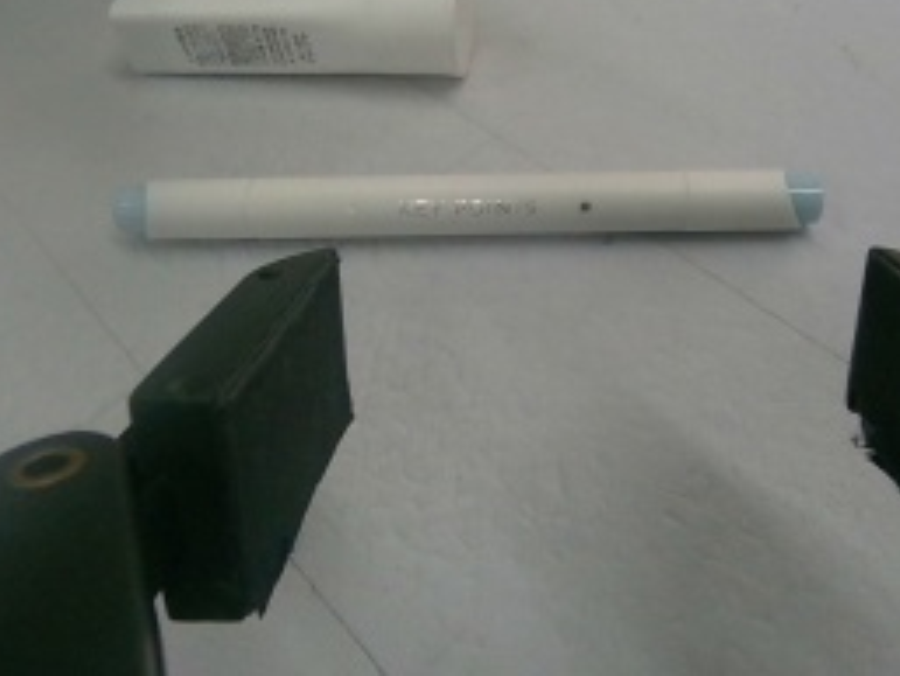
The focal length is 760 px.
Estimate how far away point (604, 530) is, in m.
0.12
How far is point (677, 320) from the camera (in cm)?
15.0
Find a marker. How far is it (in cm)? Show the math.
Pixel: (471, 204)
Edge pixels: (124, 211), (821, 200)
Size in pixels = √((821 - 124)² + (211 - 200)²) = 697 px
True size ≈ 14.4 cm
Distance = focal length × true size / size in pixels = 760 × 14.4 / 697 = 15.7 cm
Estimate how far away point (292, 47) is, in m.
0.19
